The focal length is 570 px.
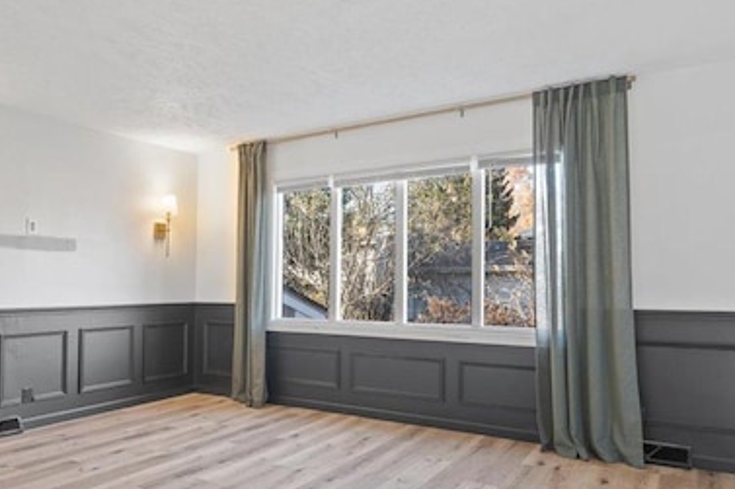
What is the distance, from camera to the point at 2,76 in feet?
12.5

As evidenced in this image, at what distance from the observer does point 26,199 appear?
14.9 ft

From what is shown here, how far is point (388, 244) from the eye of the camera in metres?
5.21

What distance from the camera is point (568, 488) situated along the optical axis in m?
3.37

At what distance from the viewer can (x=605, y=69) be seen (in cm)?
401

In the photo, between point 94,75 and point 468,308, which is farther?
point 468,308

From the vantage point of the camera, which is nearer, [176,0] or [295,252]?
[176,0]

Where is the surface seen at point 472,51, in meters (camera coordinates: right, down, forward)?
(0.63, -1.18, 3.65)

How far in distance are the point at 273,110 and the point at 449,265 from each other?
194 cm

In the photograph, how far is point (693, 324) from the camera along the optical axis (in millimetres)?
3888

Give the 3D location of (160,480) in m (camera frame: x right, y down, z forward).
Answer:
(-1.25, 1.42, 3.29)

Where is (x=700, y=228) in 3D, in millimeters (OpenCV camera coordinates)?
(2158, -92, 3920)

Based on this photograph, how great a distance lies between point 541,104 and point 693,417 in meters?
2.37

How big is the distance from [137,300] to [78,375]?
0.91m

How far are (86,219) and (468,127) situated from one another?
11.2 ft

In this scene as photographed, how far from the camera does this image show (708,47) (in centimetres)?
372

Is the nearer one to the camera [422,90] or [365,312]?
[422,90]

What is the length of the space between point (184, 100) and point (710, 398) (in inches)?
167

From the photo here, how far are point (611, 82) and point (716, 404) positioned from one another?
2.23 meters

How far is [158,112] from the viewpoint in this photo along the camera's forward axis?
470cm

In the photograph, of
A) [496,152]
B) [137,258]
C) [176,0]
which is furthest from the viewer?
[137,258]

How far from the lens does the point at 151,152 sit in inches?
223

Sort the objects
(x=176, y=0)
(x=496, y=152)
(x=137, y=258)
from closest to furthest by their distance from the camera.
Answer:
(x=176, y=0), (x=496, y=152), (x=137, y=258)
